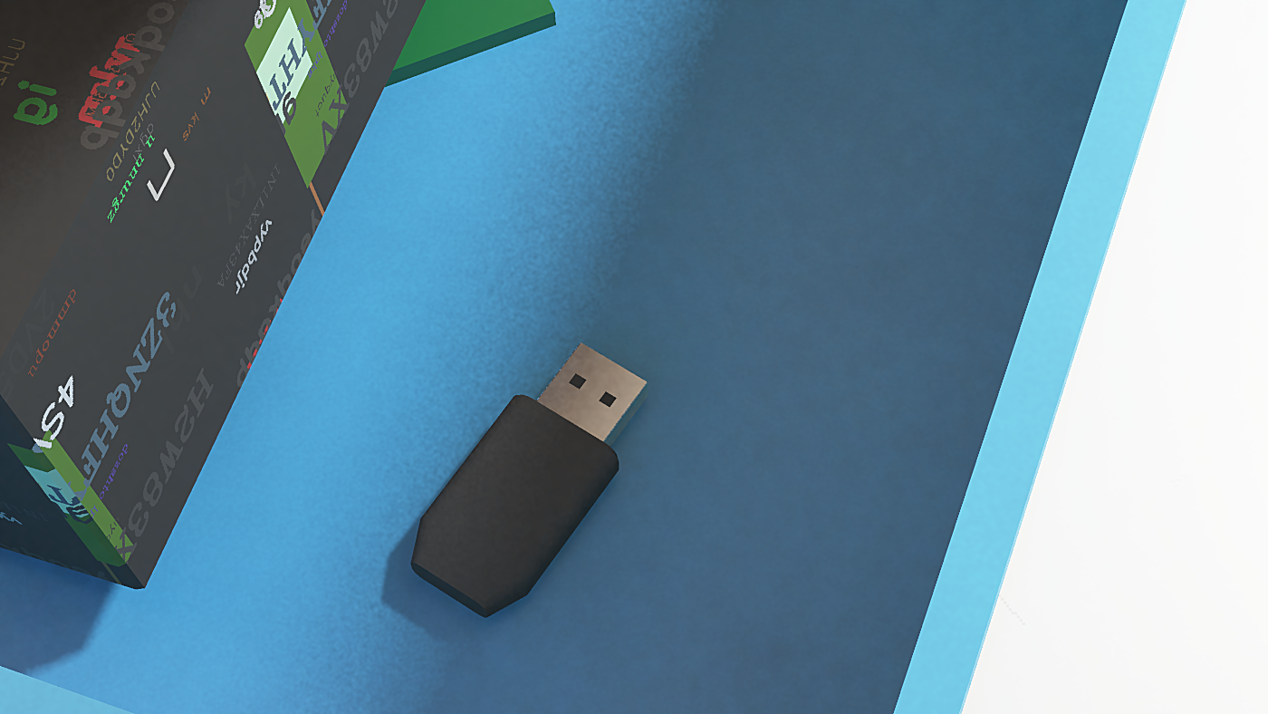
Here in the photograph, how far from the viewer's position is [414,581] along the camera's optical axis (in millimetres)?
350

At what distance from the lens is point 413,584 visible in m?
0.35

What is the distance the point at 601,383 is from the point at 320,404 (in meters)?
0.04

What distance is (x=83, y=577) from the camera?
35.1 centimetres

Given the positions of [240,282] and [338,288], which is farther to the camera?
[338,288]

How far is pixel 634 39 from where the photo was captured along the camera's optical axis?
39.0 centimetres

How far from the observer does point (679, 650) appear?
34.5cm

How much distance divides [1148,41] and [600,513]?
0.430 feet

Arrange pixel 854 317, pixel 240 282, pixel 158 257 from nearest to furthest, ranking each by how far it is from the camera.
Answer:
pixel 158 257
pixel 240 282
pixel 854 317

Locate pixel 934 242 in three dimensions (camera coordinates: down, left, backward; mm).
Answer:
(-17, -45, -373)

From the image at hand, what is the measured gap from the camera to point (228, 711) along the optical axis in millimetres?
342

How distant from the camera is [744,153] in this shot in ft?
1.25

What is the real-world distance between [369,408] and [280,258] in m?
0.03

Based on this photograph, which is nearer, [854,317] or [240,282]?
[240,282]

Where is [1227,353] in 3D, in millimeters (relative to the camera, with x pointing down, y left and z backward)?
(0, -89, -368)

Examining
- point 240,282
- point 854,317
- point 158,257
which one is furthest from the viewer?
point 854,317

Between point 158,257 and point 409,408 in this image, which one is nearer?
point 158,257

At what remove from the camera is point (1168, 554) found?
13.94 inches

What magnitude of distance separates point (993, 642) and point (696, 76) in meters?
0.10

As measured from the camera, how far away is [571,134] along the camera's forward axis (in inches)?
15.06

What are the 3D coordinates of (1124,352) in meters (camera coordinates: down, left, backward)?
(-0.001, -0.073, -0.368)

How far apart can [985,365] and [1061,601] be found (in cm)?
3.7

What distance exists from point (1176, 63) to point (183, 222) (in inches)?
6.42
